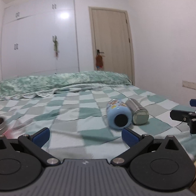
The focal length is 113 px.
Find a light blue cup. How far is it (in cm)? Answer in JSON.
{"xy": [118, 117], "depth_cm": 33.4}
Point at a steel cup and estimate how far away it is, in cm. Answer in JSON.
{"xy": [138, 112], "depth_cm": 35.0}
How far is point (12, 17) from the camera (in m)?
1.63
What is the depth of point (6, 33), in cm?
171.4
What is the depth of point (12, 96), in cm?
88.6
